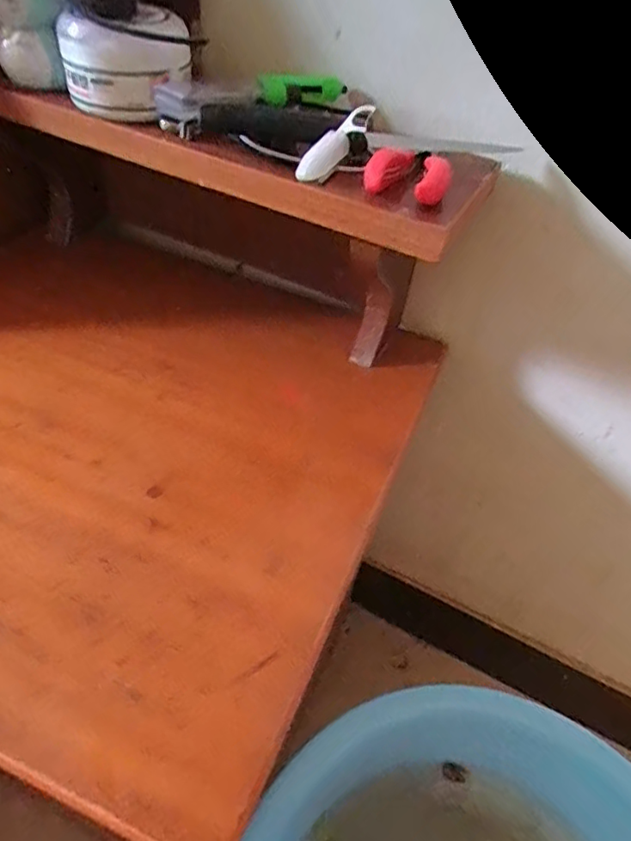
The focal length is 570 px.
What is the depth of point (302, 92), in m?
0.443
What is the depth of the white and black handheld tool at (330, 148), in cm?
39.5
